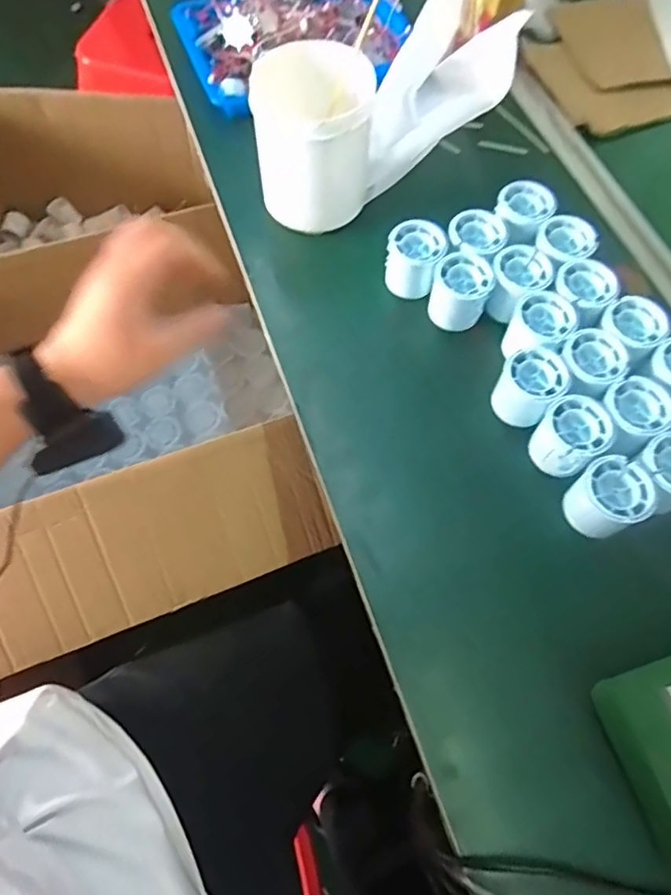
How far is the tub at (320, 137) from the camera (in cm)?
57.4
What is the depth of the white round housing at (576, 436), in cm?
49.0
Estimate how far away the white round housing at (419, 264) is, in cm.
57.6
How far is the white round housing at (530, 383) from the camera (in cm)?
51.4
